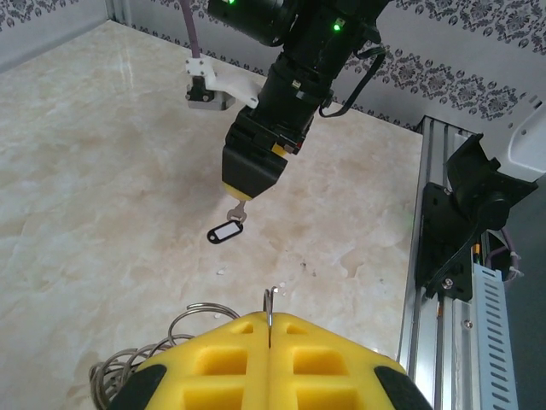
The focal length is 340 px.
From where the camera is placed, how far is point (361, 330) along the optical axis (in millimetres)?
374

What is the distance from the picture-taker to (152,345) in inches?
12.68

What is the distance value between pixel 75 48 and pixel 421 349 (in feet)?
2.499

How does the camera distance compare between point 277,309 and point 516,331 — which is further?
point 516,331

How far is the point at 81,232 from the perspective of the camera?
392mm

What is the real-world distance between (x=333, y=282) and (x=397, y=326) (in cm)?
8.6

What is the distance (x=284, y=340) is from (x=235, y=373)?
13mm

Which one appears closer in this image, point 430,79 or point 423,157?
point 423,157

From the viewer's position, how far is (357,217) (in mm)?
481

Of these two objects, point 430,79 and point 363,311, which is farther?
point 430,79

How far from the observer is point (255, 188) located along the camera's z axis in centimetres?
32.9

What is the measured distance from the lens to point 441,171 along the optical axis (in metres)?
0.584

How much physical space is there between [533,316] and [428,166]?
0.273 meters

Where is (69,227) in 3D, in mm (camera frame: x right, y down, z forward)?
(-234, 23, 394)

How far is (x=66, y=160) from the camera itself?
45.7cm

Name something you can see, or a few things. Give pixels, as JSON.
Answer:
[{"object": "keyring", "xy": [196, 318]}]

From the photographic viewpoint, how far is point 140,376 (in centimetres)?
6.1

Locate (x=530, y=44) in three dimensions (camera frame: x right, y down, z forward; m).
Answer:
(0.434, -0.269, 0.549)
